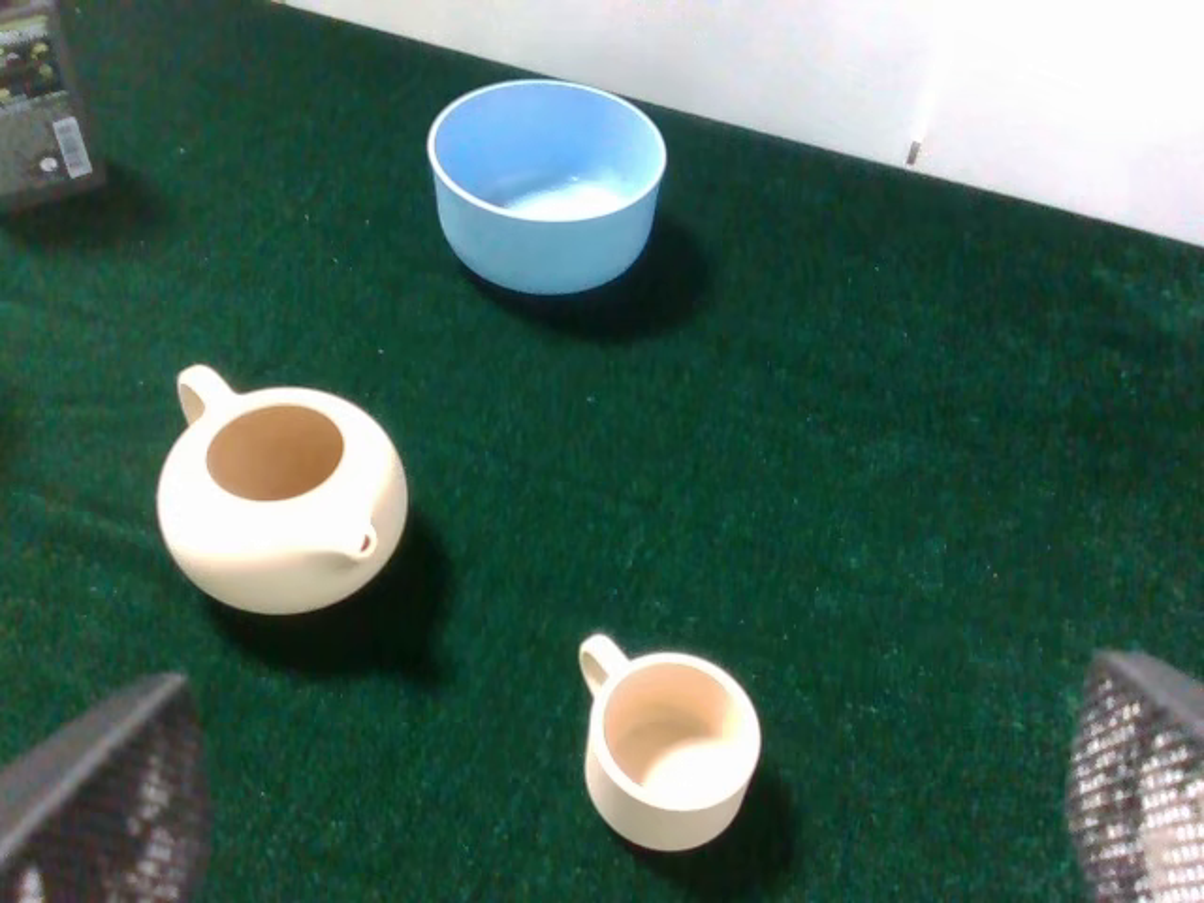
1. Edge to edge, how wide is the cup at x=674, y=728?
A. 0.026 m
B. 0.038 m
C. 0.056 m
C
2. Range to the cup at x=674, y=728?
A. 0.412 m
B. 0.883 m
A
